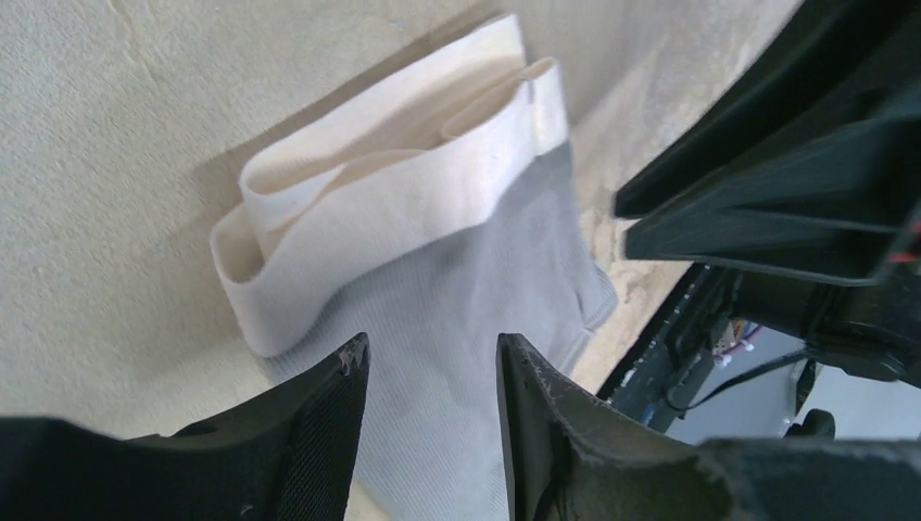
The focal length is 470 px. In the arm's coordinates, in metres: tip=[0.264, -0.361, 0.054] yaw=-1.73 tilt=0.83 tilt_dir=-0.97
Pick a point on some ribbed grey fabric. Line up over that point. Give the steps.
Ribbed grey fabric: at (506, 277)
Where the gripper would land: (382, 306)
Error right in the picture ≈ 0.065 m
Error up in the picture ≈ -0.003 m
Picture right, in the arm's axes = (cos(yaw), sin(yaw)) = (cos(-1.73), sin(-1.73)) = (-0.159, -0.987)
Picture up, in the arm's axes = (-sin(yaw), cos(yaw)) = (0.987, -0.159)
Move = error right · picture right + error up · picture up = 0.065 · (-0.159, -0.987) + (-0.003) · (0.987, -0.159) = (-0.013, -0.064) m
Target = tip + move = (0.264, -0.361) + (-0.013, -0.064) = (0.251, -0.425) m
Length of the move = √((-0.013)² + (-0.064)²) = 0.065 m
Lined up to begin with (within 0.02 m)? 0.065 ≥ 0.02, so no
